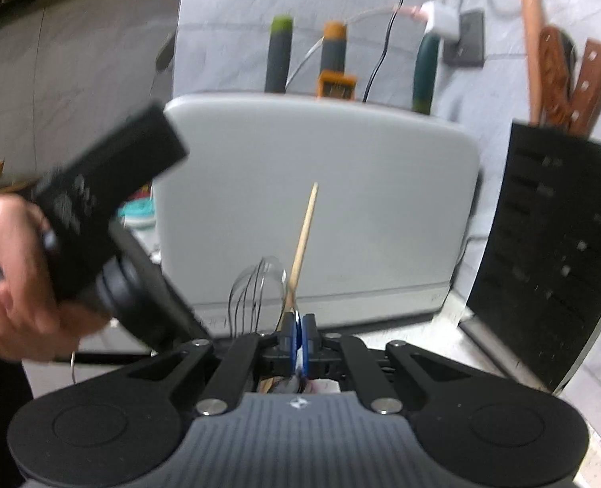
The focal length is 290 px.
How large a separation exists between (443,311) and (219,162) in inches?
14.84

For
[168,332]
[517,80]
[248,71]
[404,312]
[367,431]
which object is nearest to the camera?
[367,431]

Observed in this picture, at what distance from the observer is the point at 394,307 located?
0.382 m

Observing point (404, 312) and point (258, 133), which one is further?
point (404, 312)

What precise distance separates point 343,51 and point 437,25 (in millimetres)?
173

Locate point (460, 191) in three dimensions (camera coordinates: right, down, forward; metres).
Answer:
(0.198, -0.066, 0.329)

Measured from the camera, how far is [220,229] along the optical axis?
0.282 meters

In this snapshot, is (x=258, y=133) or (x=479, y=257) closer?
(x=258, y=133)

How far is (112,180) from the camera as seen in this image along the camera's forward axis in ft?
0.331

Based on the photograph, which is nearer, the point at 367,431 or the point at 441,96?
the point at 367,431

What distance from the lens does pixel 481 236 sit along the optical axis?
35.3 centimetres

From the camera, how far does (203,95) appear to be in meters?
0.237

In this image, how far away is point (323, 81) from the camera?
282mm

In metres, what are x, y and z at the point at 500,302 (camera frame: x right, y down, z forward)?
(0.216, 0.063, 0.265)

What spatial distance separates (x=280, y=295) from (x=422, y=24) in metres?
0.475

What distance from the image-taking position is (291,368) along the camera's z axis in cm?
9.5

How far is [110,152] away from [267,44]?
0.337 metres

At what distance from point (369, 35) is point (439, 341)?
459 millimetres

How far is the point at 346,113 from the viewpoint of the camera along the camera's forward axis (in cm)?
26.1

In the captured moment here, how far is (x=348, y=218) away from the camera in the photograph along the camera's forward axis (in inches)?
12.20

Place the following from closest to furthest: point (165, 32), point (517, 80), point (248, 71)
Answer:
point (517, 80), point (248, 71), point (165, 32)

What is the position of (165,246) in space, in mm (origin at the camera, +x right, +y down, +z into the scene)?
(-134, 2, 275)

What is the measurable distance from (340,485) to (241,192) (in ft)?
0.852
